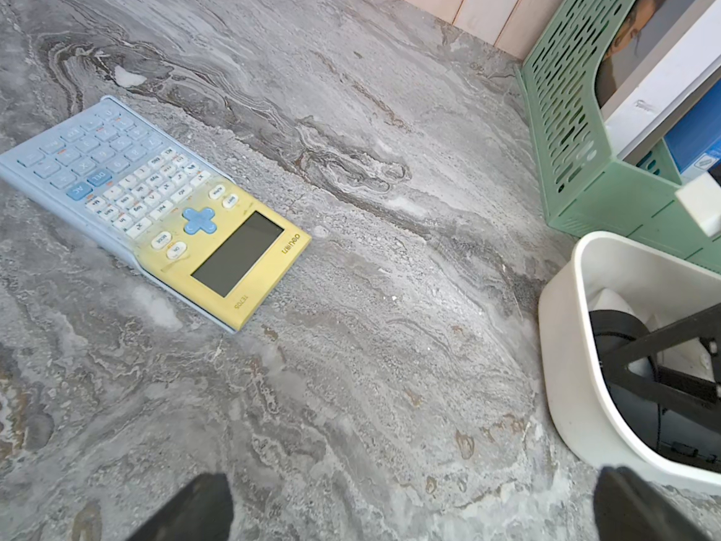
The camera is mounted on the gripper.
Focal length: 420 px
Of the surface at (549,382) and the surface at (193,6), the one farther from the camera is the surface at (193,6).
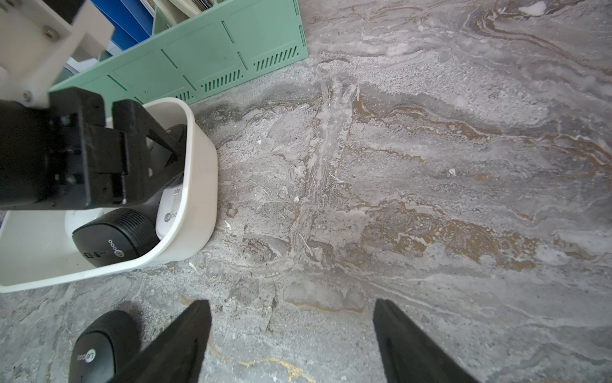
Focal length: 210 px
Of the surface at (357,48) and the surface at (435,262), the one farther from the camera is the surface at (357,48).
